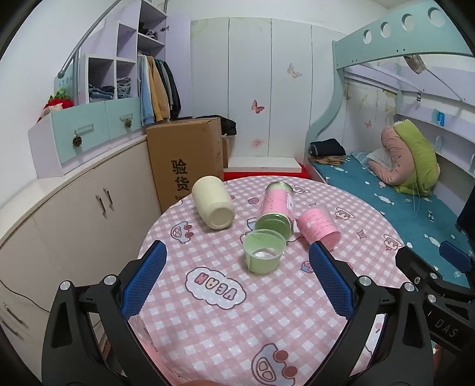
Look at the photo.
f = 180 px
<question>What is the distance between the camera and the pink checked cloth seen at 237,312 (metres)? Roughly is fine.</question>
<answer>roughly 0.21 metres</answer>
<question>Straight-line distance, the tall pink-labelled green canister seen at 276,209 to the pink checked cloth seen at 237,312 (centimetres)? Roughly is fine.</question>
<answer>roughly 18 centimetres</answer>
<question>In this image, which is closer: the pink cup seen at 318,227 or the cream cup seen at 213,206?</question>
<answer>the pink cup</answer>
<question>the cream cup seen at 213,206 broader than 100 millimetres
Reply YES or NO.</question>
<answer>NO</answer>
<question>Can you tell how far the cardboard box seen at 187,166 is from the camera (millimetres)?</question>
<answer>roughly 1120 millimetres</answer>
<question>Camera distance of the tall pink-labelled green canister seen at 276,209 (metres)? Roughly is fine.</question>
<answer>roughly 0.30 metres</answer>
